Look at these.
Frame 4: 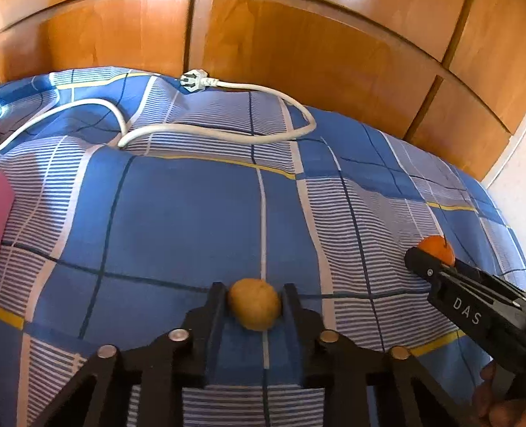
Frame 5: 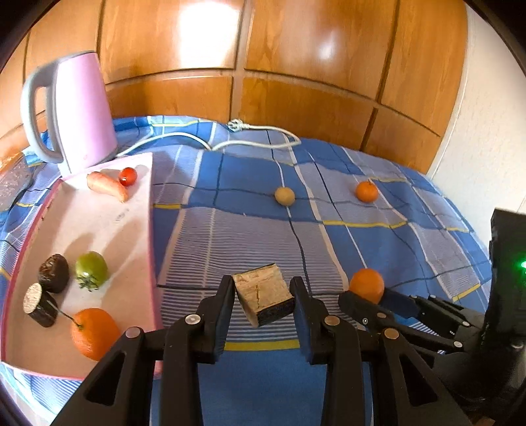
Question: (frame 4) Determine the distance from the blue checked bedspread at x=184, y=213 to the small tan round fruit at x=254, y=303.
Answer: Straight line: 0.073 m.

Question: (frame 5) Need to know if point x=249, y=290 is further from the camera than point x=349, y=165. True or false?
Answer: False.

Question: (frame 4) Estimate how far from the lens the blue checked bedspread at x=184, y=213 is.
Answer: It's about 0.145 m away.

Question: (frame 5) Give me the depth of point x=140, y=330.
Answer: Around 0.065 m.

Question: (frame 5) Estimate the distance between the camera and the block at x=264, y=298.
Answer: 0.098 m.

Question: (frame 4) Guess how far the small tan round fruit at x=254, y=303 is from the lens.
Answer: It's 0.106 m away.

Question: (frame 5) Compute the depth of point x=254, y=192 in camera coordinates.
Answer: It's about 0.277 m away.

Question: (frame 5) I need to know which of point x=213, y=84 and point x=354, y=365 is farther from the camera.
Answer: I think point x=213, y=84.

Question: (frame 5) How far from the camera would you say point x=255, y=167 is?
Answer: Roughly 0.316 m.

